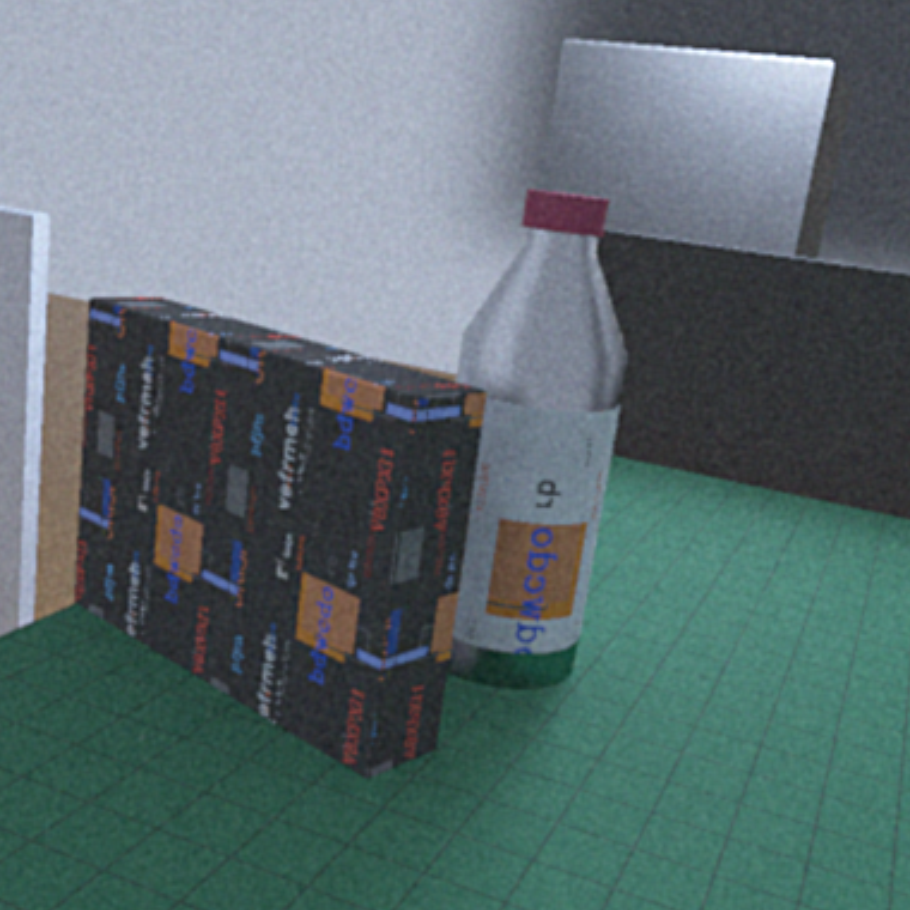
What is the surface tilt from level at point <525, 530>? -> 90°
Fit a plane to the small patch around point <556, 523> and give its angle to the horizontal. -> 90°
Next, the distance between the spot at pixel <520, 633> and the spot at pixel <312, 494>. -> 11 centimetres
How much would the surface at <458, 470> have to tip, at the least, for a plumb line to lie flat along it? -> 0°
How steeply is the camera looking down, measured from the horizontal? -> 14°
